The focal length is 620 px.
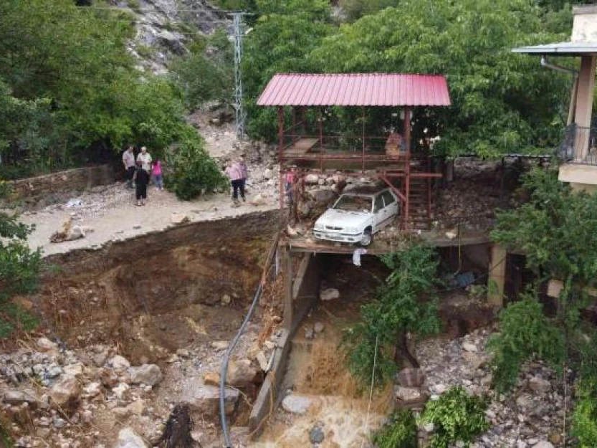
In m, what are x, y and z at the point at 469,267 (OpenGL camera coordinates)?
(5.48, -1.40, -19.51)

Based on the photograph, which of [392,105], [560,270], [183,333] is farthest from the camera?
[183,333]

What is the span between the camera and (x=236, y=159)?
2735 cm

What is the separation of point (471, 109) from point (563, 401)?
790cm

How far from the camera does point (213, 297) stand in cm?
2037

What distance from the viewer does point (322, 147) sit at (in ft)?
65.6

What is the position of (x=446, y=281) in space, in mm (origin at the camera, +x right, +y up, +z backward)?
(4610, -1781, -18981)

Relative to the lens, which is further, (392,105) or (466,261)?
(466,261)

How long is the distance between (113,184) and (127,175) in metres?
0.89

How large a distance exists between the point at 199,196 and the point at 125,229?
3.83 meters

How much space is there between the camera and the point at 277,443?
650 inches

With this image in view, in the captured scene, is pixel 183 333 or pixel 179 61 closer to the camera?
pixel 183 333

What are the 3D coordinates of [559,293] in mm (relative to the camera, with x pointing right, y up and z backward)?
(6007, -1601, -13966)

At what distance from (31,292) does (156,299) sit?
7.04 m

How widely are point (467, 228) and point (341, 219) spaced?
397 centimetres

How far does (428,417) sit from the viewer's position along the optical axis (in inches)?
562

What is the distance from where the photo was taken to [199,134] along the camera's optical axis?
2939 cm

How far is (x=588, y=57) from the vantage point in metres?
13.7

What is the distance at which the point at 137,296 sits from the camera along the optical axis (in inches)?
750

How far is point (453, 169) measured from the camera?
21464mm

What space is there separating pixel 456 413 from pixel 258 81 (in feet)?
64.2

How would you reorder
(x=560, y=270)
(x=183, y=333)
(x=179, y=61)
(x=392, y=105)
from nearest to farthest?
(x=560, y=270) < (x=392, y=105) < (x=183, y=333) < (x=179, y=61)
